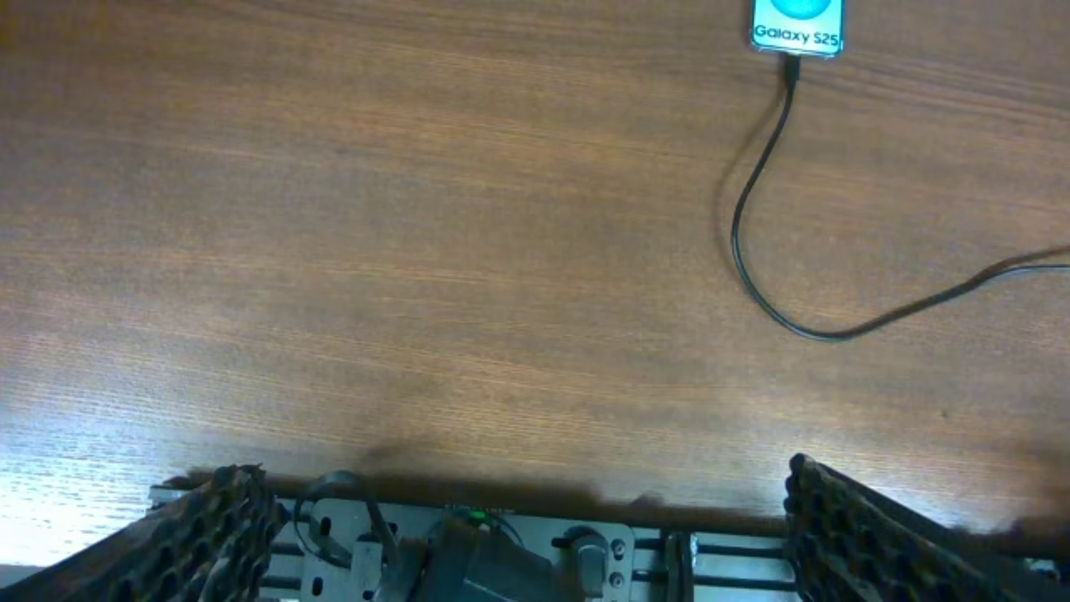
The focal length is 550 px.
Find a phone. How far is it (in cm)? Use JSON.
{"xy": [796, 27], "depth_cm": 40.2}
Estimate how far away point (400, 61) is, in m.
0.385
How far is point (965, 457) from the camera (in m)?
0.390
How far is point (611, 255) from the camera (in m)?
0.383
